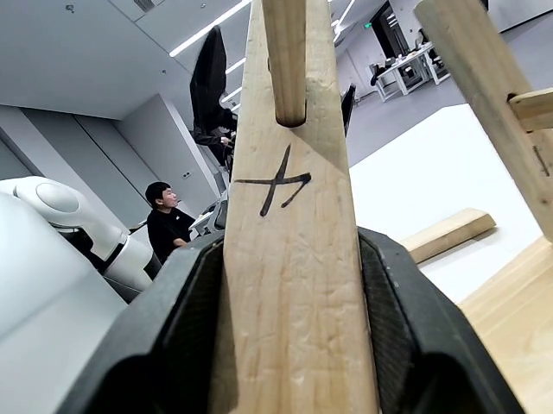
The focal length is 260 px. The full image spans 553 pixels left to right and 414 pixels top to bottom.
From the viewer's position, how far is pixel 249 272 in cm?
7.8

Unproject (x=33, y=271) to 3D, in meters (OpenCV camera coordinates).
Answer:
(-0.194, 0.039, 0.199)

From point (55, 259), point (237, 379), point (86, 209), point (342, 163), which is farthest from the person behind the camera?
point (86, 209)

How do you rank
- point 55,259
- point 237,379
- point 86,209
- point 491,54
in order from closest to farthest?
1. point 237,379
2. point 491,54
3. point 55,259
4. point 86,209

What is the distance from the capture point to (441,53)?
0.182 m

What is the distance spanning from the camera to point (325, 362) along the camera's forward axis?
2.62 inches

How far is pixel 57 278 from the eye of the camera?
211 mm

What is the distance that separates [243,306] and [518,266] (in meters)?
0.237

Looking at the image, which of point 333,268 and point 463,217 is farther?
point 463,217

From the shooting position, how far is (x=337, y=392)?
2.51 inches

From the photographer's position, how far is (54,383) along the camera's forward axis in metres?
0.178

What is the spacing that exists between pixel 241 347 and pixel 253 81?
0.101 meters

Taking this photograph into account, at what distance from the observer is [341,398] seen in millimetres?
63

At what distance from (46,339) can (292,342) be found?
217 millimetres

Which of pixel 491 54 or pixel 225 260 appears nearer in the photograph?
pixel 225 260

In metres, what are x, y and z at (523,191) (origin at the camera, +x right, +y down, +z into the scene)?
(0.178, -0.021, 0.197)

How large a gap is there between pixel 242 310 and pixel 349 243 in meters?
0.036

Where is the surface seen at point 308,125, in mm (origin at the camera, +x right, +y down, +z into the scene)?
(8, -35, 98)

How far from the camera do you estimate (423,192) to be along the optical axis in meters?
0.454

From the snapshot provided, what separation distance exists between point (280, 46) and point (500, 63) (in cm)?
18.3

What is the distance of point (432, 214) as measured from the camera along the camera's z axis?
1.263 ft

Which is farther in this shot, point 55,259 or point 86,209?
point 86,209

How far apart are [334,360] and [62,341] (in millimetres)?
226
